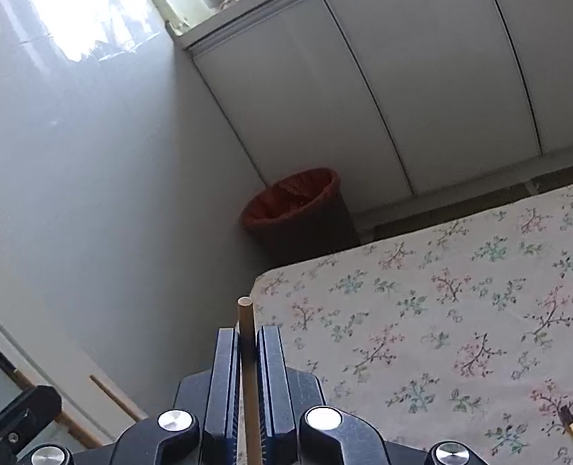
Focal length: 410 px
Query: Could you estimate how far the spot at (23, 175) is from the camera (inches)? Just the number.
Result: 20.8
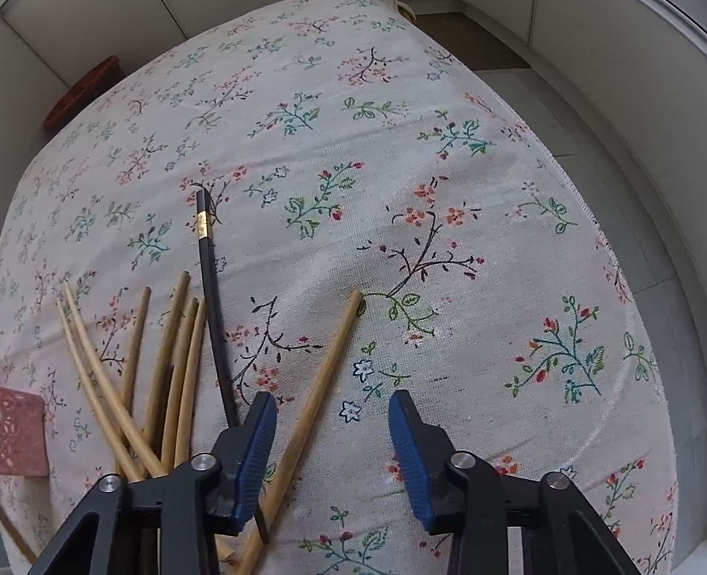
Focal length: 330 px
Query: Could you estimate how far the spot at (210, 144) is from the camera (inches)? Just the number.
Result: 8.1
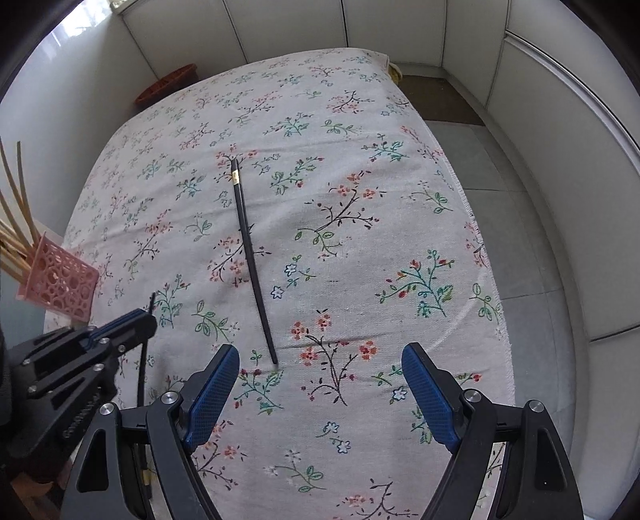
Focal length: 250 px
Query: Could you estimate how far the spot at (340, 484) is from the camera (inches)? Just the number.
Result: 4.5
